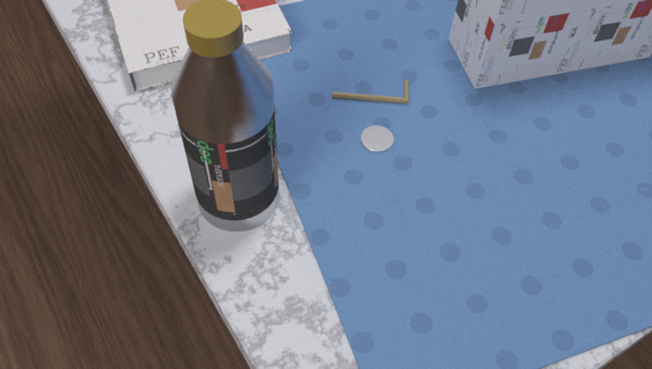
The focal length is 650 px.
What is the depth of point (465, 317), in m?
0.415
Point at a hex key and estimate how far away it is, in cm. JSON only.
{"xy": [377, 98], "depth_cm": 51.5}
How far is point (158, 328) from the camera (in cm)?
104.6
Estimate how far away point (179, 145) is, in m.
0.491
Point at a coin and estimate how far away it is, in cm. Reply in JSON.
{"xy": [377, 139], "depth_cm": 49.4}
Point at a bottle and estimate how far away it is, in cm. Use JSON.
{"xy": [226, 119], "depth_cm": 35.4}
